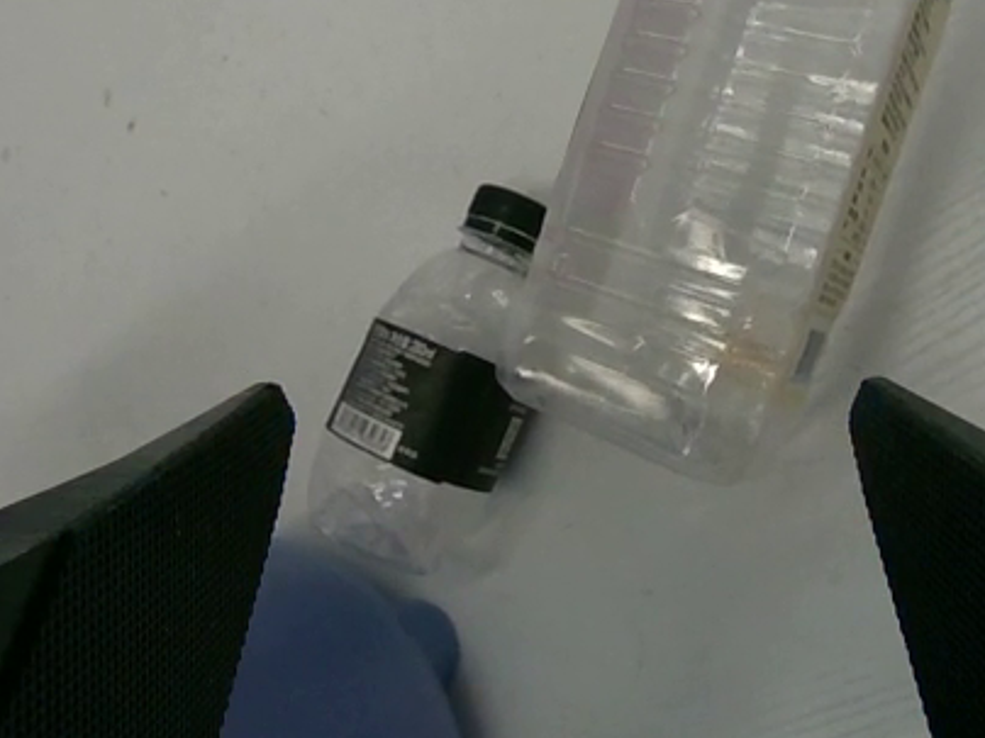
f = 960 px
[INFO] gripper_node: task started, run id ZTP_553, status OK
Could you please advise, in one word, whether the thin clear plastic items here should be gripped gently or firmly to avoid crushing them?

Gently

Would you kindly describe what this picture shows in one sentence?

Two clear plastic containers, one of them a bottle with a black cap and label, lie on a pale surface between dark gripper fingers, with a blue object partly in view.

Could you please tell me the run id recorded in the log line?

ZTP_553

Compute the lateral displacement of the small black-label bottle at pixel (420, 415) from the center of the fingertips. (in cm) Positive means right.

-5.1

